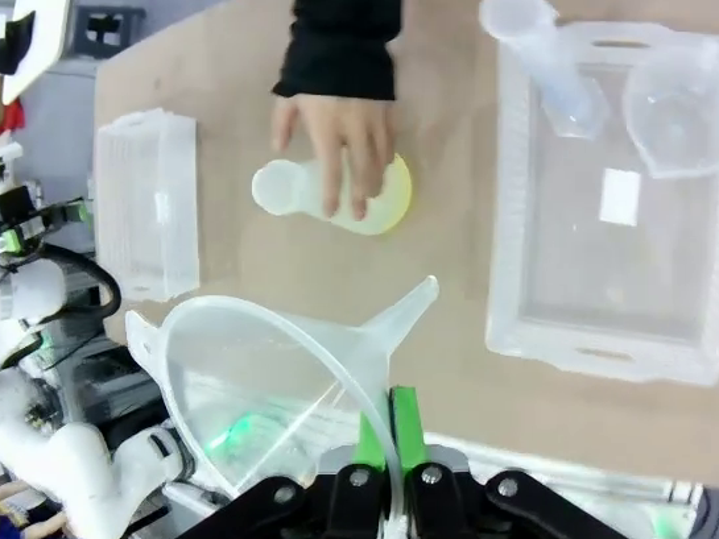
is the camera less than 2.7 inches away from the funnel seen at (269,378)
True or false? false
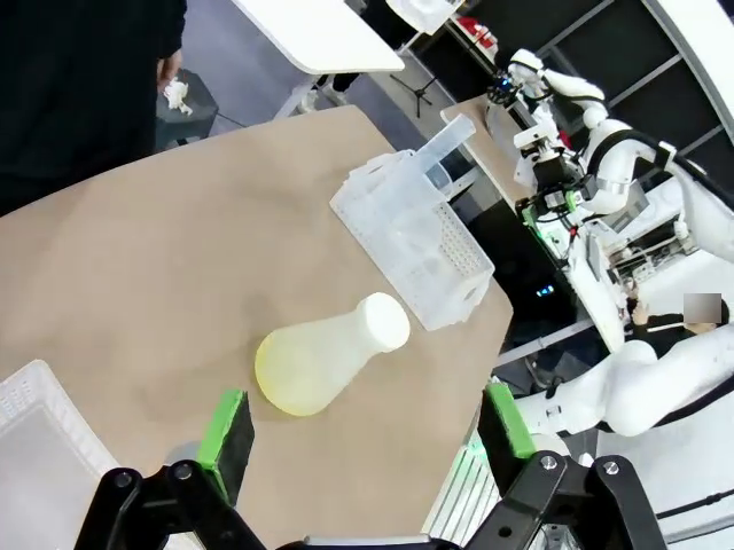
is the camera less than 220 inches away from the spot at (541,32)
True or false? true
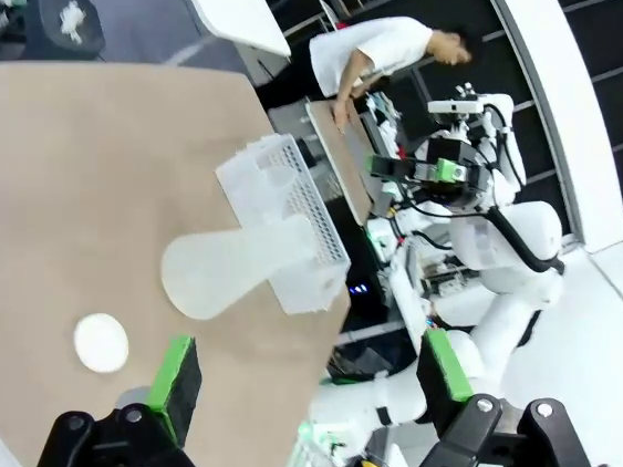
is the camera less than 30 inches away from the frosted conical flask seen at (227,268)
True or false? true
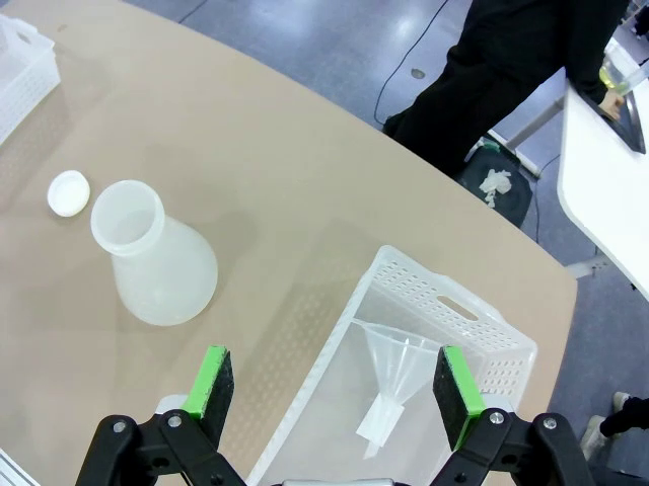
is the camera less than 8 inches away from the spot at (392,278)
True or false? false
